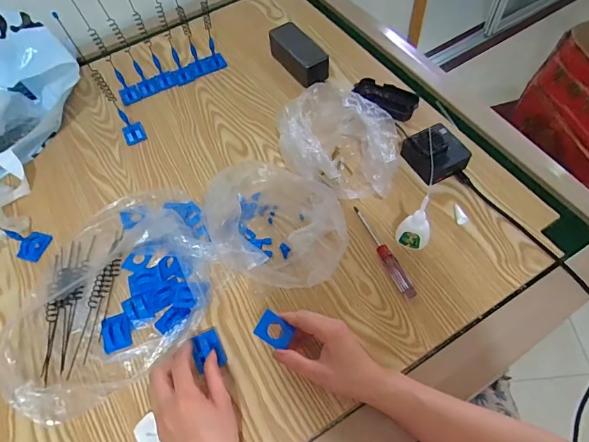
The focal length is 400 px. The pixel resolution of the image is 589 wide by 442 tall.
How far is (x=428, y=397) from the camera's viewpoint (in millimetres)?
416

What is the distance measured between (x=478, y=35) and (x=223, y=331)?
77.71 inches

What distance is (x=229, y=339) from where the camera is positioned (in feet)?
1.64

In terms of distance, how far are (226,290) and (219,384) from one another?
0.14 m

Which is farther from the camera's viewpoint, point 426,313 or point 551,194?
point 551,194

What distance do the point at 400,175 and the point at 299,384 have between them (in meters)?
0.33

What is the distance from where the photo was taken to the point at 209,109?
711 mm

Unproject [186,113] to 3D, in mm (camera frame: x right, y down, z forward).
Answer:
(-195, -193, 710)

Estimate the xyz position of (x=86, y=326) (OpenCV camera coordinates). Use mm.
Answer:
(-266, 136, 506)

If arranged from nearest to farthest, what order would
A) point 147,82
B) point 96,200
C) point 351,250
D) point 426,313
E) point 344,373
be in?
point 344,373
point 426,313
point 351,250
point 96,200
point 147,82

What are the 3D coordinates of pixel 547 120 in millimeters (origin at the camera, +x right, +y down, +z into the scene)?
(572, -227, 893)

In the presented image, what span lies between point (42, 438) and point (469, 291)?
54.0 cm

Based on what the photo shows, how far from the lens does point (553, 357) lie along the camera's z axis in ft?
4.13

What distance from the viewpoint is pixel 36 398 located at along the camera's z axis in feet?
1.43

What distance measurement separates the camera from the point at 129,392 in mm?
471

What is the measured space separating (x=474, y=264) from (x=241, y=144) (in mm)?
403

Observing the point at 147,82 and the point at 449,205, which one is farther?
the point at 147,82

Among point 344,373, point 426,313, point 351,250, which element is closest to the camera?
point 344,373

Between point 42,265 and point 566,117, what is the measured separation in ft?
3.32

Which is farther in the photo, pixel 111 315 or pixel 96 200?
pixel 96 200

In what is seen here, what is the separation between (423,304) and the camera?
50.5 cm

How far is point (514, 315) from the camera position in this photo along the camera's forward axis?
1.691 ft

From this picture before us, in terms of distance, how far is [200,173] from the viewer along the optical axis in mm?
636
